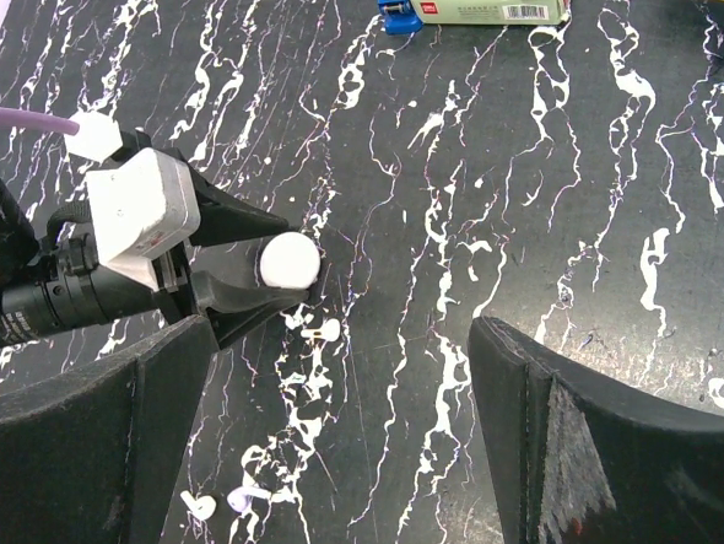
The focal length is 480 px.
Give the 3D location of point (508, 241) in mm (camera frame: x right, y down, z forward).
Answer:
(101, -21, 333)

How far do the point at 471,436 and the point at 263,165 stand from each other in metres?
0.281

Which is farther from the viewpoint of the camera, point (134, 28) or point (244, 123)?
point (134, 28)

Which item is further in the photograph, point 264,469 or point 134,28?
point 134,28

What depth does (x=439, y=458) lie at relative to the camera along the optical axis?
0.316 metres

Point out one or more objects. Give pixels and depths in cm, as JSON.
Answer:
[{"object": "earbud", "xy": [324, 332], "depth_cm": 36.6}]

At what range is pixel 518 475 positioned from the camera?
10.6 centimetres

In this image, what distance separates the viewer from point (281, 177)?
417mm

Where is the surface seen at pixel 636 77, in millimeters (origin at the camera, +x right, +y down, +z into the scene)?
(188, -133, 325)

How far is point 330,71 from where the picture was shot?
425mm

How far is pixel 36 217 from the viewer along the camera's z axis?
53.1cm

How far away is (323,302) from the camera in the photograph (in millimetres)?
374

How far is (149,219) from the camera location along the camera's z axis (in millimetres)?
228

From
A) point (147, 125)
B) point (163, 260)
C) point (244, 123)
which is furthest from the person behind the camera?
point (147, 125)

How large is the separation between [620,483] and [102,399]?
84 mm

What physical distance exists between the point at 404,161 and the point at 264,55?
0.193 meters

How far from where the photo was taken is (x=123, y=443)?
92mm

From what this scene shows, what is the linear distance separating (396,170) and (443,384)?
166mm
